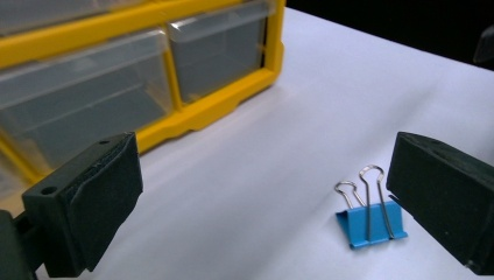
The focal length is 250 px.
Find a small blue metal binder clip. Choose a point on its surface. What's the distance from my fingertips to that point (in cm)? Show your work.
Where the fingertips would meet: pixel (268, 156), depth: about 11.4 cm
Small blue metal binder clip: pixel (371, 223), depth: about 17.5 cm
Ahead = object depth - fingertip depth = 17.5 - 11.4 = 6.1 cm
Right of the fingertips: about 7.7 cm
Down from the fingertips: about 5.0 cm
Straight-line distance = sqrt(ahead^2 + right^2 + down^2) = sqrt(6.1^2 + 7.7^2 + 5.0^2) = 11.0 cm
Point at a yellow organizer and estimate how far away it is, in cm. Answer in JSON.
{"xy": [148, 68], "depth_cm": 19.8}
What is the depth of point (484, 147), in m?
0.251
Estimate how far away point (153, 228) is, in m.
0.185
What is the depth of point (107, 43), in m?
0.162
